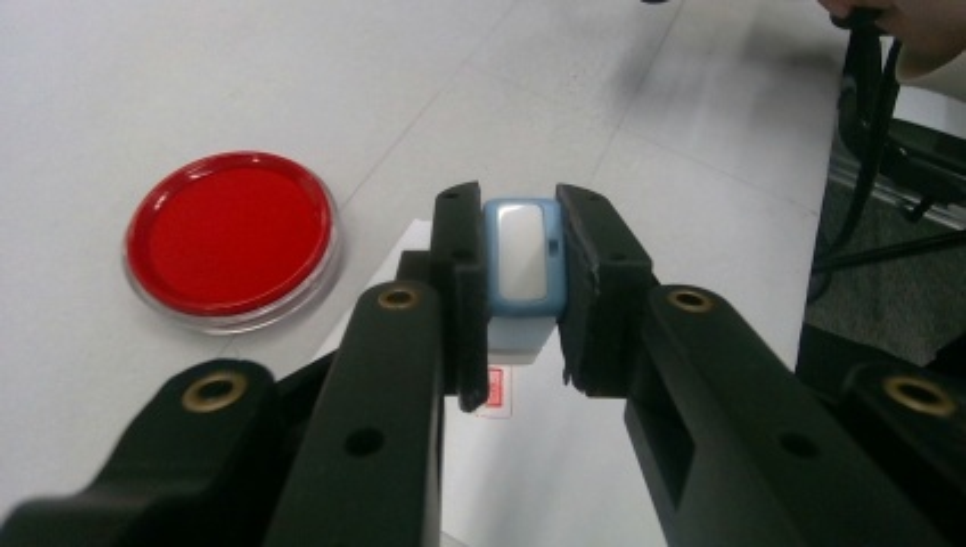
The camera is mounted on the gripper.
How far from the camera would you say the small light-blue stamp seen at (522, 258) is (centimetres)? 10.3
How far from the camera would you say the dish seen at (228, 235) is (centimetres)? 19.0
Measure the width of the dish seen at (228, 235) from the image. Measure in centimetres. 7.3
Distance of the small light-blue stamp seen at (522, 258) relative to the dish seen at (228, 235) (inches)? 5.4
